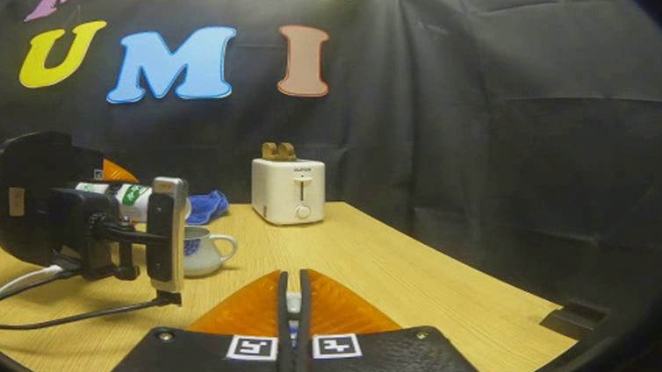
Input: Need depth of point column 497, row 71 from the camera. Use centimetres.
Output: I'd estimate 55.8 centimetres.
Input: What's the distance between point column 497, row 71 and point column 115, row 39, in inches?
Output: I'd say 42.3 inches.
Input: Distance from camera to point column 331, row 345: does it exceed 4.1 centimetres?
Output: Yep
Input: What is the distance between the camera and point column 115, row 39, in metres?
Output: About 0.534 metres from the camera.
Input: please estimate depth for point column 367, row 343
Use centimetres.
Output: Approximately 7.0 centimetres.
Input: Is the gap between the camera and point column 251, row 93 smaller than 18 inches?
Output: Nope
